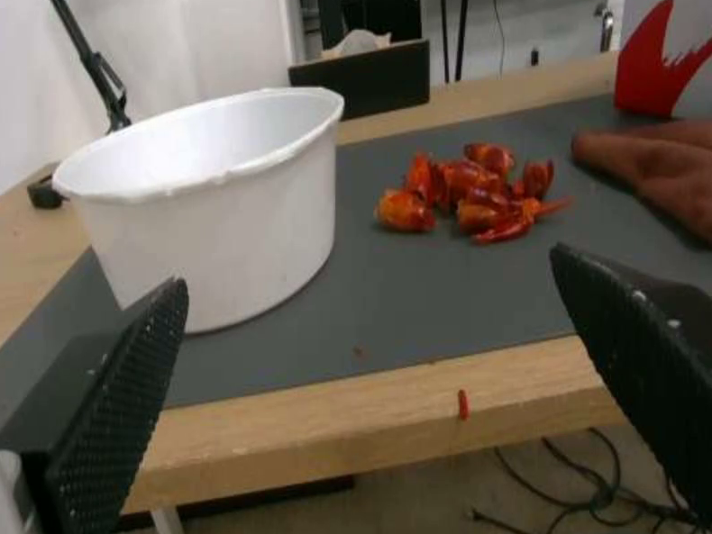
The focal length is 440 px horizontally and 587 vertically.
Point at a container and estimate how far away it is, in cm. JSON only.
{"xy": [212, 197], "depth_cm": 27.0}
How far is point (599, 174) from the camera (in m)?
0.423
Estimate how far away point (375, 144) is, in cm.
58.9
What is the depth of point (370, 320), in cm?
31.0
